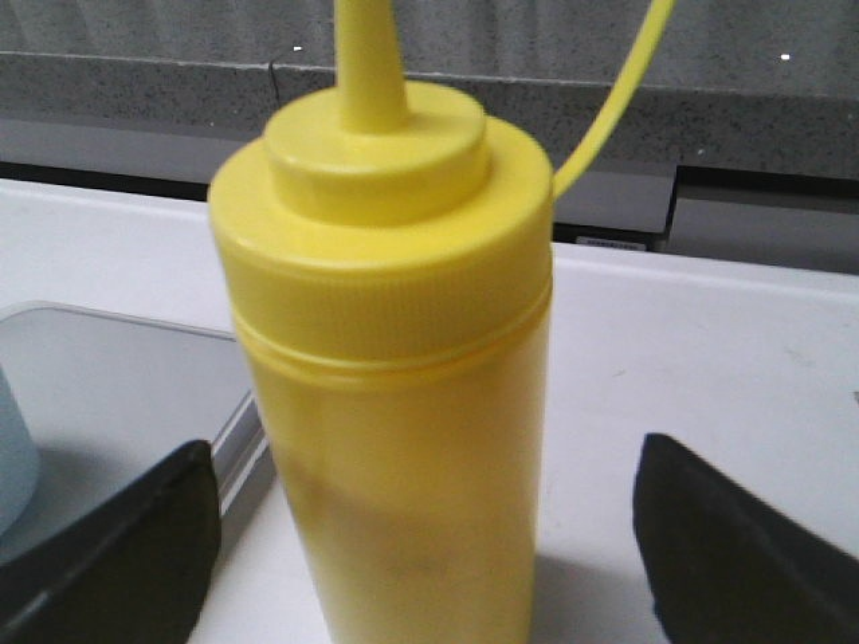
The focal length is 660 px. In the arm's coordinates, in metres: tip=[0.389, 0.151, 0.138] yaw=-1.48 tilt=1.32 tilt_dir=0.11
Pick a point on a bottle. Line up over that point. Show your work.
Bottle: at (383, 222)
Where the gripper would land: (442, 488)
Offset right in the picture ≈ -0.005 m
Offset up in the picture ≈ 0.011 m
Picture right, in the arm's axes = (cos(yaw), sin(yaw)) = (cos(-1.48), sin(-1.48)) = (0.091, -0.996)
Picture up, in the arm's axes = (-sin(yaw), cos(yaw)) = (0.996, 0.091)
Move = offset right × picture right + offset up × picture up = -0.005 × (0.091, -0.996) + 0.011 × (0.996, 0.091) = (0.011, 0.006) m
New position = tip + move = (0.389, 0.151) + (0.011, 0.006) = (0.400, 0.157) m
Length of the move = √(0.011² + 0.006²) = 0.013 m
Lined up before the move (within 0.02 m)? 0.013 < 0.02, so yes
